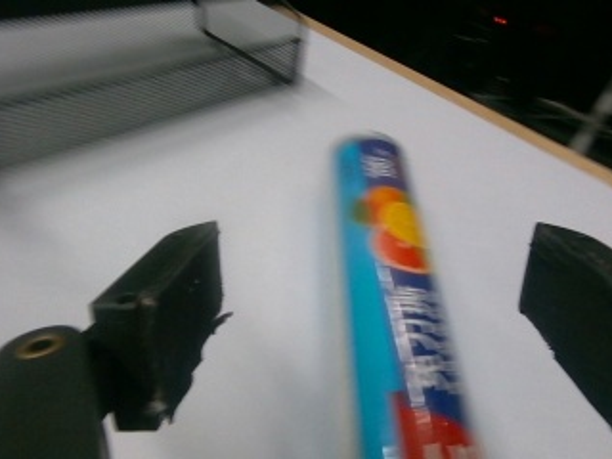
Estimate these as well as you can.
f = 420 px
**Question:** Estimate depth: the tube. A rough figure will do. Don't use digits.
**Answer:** one hundred ninety-one millimetres

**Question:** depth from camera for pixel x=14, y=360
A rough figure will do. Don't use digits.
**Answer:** sixty millimetres

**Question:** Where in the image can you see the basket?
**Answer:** x=115, y=87

